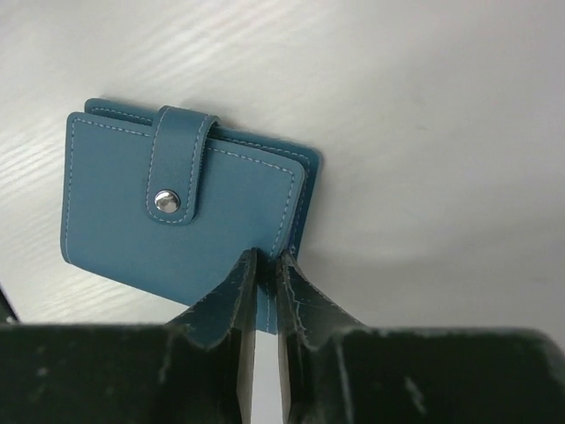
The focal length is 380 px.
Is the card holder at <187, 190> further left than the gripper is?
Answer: yes
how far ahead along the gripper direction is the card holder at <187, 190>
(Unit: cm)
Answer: 1.8 centimetres
